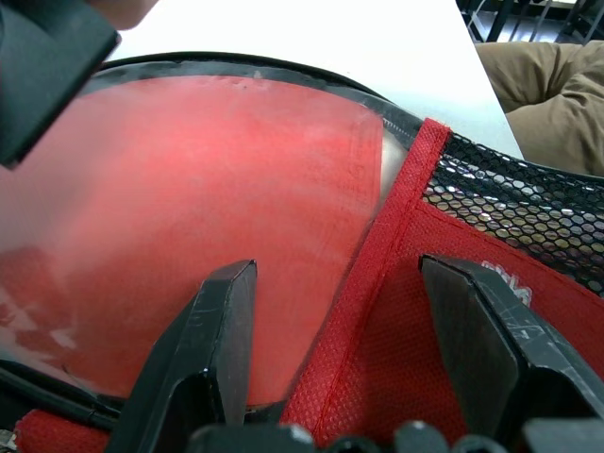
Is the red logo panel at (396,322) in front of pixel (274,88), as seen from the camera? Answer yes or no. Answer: Yes.
